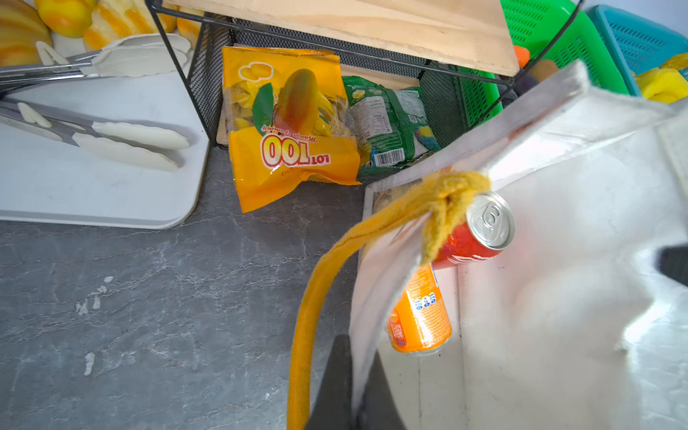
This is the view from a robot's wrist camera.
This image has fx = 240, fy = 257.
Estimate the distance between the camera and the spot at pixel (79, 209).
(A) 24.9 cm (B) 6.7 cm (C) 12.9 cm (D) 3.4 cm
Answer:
A
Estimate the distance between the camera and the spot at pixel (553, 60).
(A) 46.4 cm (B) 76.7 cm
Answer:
A
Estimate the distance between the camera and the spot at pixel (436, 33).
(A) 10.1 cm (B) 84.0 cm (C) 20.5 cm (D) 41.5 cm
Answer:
C
